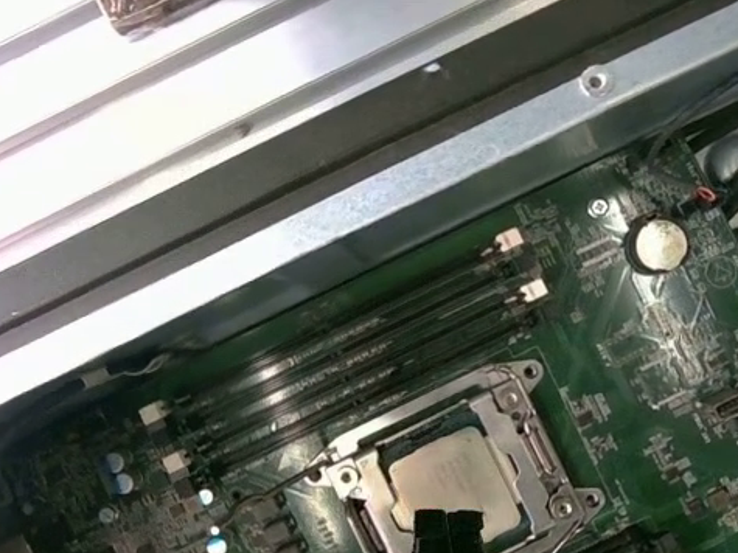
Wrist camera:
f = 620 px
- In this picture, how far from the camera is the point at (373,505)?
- 23.2 cm.
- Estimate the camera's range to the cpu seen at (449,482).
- 22.9 cm.
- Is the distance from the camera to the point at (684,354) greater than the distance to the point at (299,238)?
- Yes.
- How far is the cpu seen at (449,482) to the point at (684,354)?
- 10.4 cm.
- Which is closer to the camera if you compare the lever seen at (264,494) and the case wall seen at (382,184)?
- The case wall.
